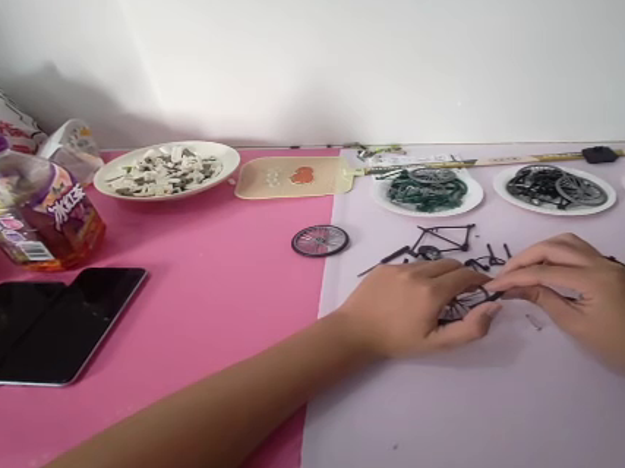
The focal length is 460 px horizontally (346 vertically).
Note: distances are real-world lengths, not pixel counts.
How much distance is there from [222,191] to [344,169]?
0.186 m

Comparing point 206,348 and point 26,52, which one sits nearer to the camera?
point 206,348

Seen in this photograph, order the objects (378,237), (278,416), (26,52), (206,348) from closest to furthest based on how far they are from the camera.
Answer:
(278,416) → (206,348) → (378,237) → (26,52)

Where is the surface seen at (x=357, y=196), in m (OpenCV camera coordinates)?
(0.061, -0.069, 0.620)

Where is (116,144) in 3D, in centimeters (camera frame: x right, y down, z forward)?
(-35.5, -21.9, 83.4)

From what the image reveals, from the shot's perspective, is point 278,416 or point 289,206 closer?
point 278,416

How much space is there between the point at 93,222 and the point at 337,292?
1.019 ft

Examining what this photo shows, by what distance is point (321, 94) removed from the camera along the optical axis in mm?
701

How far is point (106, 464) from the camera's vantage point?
0.291 meters

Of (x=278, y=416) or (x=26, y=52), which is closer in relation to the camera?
(x=278, y=416)

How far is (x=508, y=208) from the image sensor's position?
1.865 ft

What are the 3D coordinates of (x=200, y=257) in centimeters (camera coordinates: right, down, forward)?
(-12.9, 3.3, 55.1)

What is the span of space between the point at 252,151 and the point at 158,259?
1.092 ft

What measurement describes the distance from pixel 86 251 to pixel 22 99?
1.524ft

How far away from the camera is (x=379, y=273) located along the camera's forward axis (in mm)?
395

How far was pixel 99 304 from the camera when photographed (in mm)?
619

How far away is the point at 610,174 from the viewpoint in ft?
1.995

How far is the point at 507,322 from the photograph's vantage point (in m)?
0.430

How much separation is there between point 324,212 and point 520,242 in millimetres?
241

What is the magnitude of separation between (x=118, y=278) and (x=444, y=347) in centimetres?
44.1

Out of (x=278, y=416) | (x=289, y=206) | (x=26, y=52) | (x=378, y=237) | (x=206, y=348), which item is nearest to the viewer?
(x=278, y=416)

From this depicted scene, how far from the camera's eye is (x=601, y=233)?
1.697 ft

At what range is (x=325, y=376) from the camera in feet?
1.205
